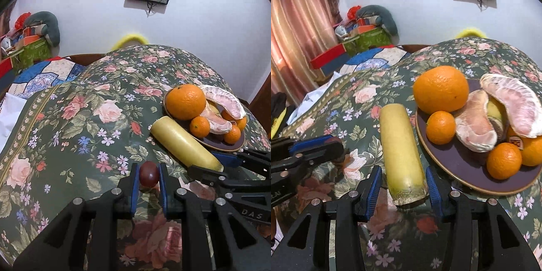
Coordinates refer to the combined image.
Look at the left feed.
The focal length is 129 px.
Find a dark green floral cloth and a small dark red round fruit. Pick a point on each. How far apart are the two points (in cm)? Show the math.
Dark green floral cloth: pixel (76, 125), depth ≈ 15.8 cm
Small dark red round fruit: pixel (149, 174), depth ≈ 10.8 cm
Difference across the image ≈ 11.2 cm
Depth difference = 15.8 − 10.8 = 5.0 cm
Distance = √(difference across the image² + depth difference²) = √(11.2² + 5.0²) = 12.3 cm
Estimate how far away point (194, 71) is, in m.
0.481
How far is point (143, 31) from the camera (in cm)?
101.5
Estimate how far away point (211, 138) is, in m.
0.211
